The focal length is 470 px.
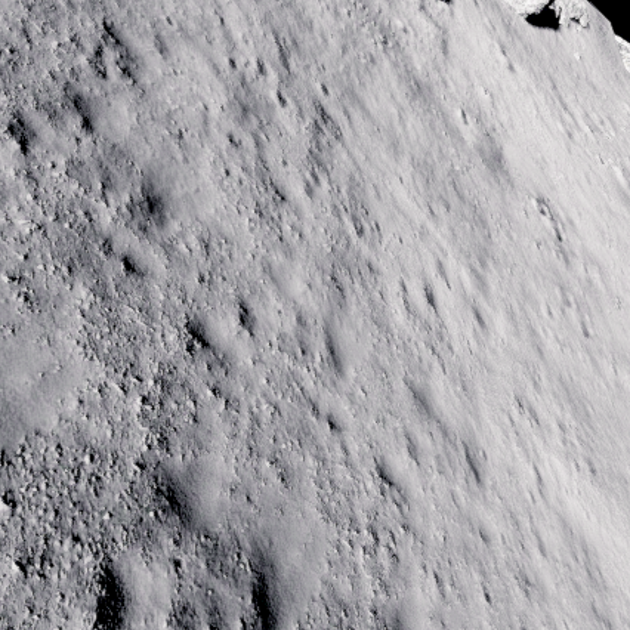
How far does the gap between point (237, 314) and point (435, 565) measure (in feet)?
17.8

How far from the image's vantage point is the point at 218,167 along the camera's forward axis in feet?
28.6

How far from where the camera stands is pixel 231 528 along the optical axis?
6.08 m

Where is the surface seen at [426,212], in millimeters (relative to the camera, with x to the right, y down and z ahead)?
(3237, -3044, 13731)

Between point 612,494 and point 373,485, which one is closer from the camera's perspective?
point 373,485

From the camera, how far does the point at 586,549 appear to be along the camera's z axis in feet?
38.5

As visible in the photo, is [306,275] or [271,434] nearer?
[271,434]

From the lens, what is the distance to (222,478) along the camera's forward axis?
6.27 m

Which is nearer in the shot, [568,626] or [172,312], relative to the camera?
[172,312]

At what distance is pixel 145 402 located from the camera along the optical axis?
5.90 m

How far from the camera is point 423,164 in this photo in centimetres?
1479

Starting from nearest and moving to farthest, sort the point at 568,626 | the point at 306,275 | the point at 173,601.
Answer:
the point at 173,601, the point at 306,275, the point at 568,626

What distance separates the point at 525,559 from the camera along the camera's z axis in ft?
33.3

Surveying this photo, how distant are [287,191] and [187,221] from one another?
9.77 feet

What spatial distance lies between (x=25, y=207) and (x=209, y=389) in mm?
3323

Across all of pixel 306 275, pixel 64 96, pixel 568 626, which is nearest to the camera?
pixel 64 96

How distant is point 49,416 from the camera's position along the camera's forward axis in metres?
5.07

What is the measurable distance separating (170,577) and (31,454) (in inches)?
79.1

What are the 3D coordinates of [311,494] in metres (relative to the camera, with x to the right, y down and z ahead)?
(-0.07, 2.63, 7.21)

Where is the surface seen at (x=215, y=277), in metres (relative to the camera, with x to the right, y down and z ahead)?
(-1.62, -0.63, 7.56)

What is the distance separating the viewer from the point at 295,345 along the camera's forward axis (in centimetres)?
823

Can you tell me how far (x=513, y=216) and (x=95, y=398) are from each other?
15.5 metres

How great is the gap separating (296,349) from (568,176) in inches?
756
